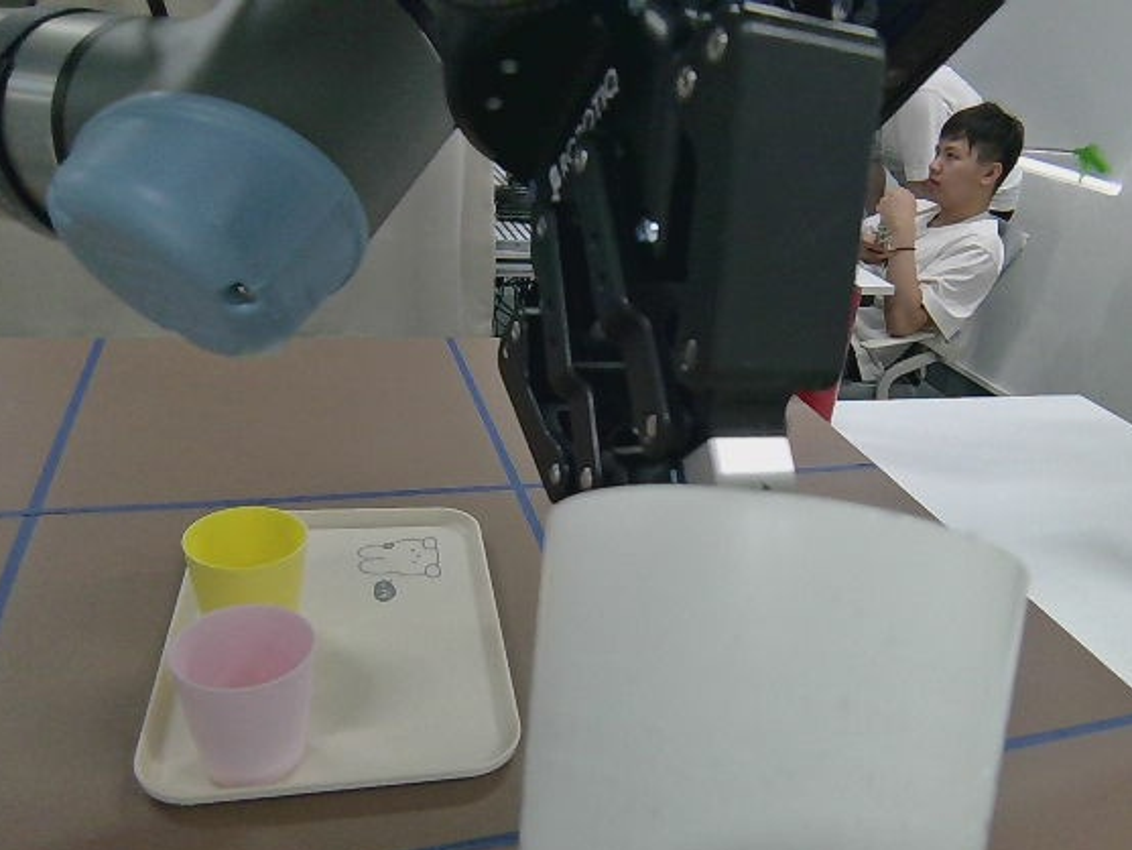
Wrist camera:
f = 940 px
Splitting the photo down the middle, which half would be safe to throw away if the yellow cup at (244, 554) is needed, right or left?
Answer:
Right
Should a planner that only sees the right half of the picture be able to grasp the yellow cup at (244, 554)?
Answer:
No
